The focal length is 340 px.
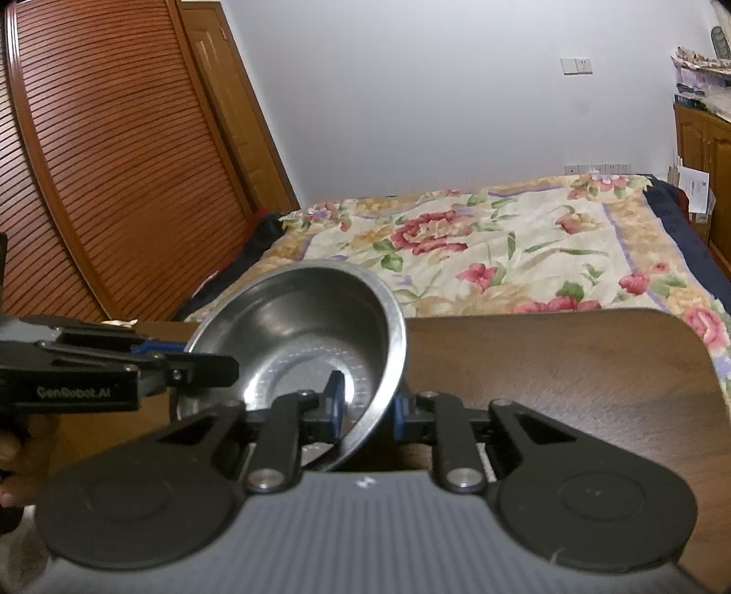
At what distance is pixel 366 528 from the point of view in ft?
0.142

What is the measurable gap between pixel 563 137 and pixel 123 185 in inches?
79.43

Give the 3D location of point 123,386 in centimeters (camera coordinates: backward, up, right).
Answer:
(-11.6, -3.7, -10.6)

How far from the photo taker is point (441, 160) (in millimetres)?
1834

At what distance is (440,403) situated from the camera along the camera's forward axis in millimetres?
99

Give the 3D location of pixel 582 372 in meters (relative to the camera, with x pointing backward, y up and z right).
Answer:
(-0.160, -0.040, 0.122)

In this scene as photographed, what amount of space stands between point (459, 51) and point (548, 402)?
1.900 meters

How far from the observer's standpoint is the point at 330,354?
0.188m

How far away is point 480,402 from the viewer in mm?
173

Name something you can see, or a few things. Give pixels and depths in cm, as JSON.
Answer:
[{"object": "slatted reddish-brown door", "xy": [105, 174], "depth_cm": 73.8}]

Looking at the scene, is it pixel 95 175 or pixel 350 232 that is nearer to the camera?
pixel 95 175

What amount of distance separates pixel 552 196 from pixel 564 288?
490 mm

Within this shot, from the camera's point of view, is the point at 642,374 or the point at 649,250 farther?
the point at 649,250

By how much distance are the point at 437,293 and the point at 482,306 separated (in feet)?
0.375

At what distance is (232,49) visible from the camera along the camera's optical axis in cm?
167.0

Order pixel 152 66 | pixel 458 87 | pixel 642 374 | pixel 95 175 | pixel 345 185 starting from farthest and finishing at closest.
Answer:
pixel 345 185 > pixel 458 87 > pixel 152 66 > pixel 95 175 > pixel 642 374

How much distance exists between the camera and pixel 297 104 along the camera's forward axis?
191.1 centimetres

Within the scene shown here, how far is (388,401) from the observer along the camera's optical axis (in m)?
0.116
